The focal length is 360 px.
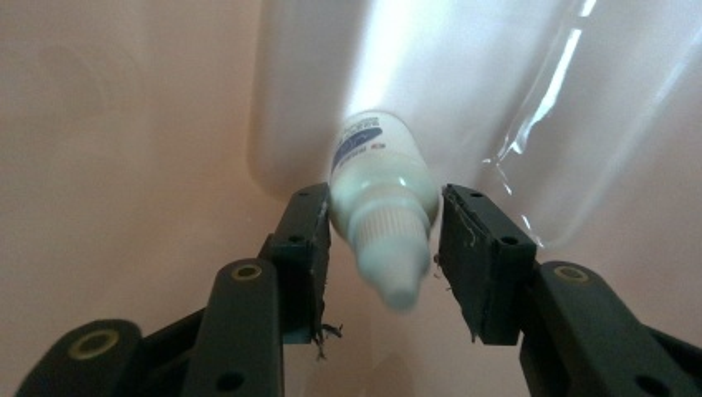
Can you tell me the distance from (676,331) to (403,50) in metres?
0.182

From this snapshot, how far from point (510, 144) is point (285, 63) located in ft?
0.286

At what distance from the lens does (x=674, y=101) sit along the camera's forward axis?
11.8cm

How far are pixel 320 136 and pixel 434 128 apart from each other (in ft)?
0.142

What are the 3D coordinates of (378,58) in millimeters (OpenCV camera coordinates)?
(10, -48, 123)

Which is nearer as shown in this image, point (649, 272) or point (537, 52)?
point (537, 52)

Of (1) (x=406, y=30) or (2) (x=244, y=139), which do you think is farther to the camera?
(2) (x=244, y=139)

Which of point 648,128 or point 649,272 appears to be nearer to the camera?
point 648,128

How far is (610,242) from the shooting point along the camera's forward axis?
0.477ft

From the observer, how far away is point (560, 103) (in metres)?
0.124

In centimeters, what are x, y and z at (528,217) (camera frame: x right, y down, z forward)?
(7.4, 0.7, 14.7)

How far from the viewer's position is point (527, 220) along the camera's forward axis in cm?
14.8

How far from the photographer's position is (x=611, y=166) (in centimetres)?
13.3

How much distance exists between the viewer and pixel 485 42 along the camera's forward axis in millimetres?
117

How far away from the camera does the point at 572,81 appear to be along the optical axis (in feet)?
0.395

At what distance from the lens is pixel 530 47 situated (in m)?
0.116

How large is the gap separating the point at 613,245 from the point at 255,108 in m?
0.153
